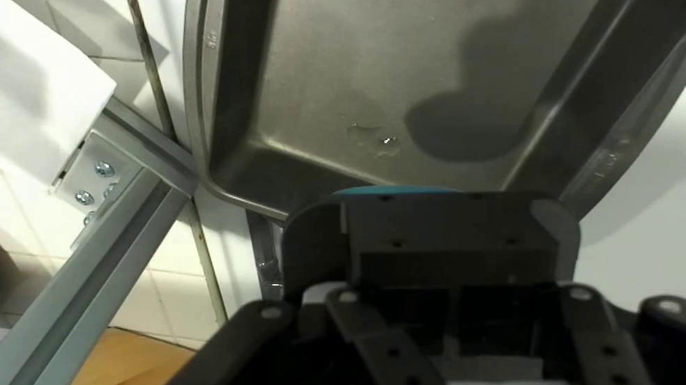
Input: Estimate depth: pixel (622, 225). [centimeters]
Output: about 39.8 centimeters
Input: What distance is pixel (130, 283) from the camera at? [centimeters]
Output: about 31.7 centimeters
Input: At what distance from the camera does pixel (104, 17) appear? [centimeters]
Output: about 35.1 centimeters
Input: What's nearer the camera in this picture, pixel (499, 378) or pixel (539, 94)?
Output: pixel (499, 378)
Input: Is pixel (155, 282) out past 30 centimeters from the camera?
Output: yes
Input: What's the z-distance of pixel (95, 241) from the camera? [centimeters]
Output: about 31.5 centimeters
Input: Calculate the distance from pixel (499, 378) to pixel (95, 241). [centimeters]
Output: about 26.9 centimeters
Input: Distance from pixel (155, 282) to pixel (622, 225)? [centimeters]
Output: about 43.5 centimeters
